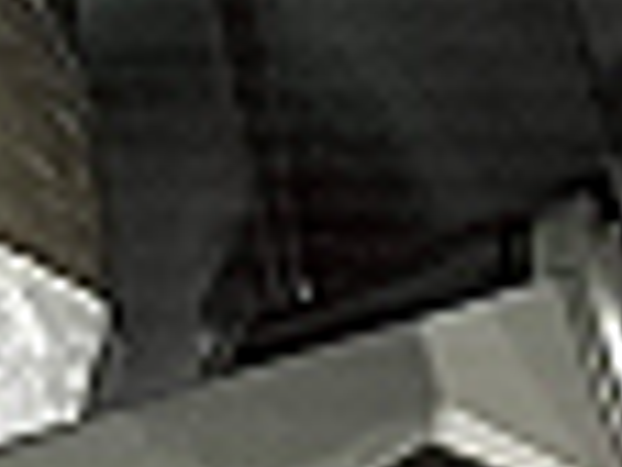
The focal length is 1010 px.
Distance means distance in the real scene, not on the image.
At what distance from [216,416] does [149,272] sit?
0.375 m

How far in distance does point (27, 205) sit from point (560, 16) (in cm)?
23.7

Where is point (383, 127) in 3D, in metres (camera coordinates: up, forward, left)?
(0.052, 0.494, -0.036)

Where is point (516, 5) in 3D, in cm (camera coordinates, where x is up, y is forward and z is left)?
(10.5, 44.8, -9.4)

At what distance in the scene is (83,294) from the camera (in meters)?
0.357

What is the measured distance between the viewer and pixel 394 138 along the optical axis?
49.0 cm

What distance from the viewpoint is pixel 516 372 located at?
11.56 inches

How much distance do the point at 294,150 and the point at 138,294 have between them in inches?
4.55

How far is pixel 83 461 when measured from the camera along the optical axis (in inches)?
6.54

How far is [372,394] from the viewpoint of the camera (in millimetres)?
241

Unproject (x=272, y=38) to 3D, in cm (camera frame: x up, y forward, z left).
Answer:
(10.6, 54.7, 2.0)

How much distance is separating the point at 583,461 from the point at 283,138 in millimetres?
279

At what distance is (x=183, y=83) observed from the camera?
22.19 inches

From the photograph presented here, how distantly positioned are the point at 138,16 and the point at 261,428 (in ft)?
1.390

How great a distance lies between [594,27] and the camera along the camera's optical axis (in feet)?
1.380

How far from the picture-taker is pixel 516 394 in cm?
29.1

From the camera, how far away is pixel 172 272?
21.80 inches
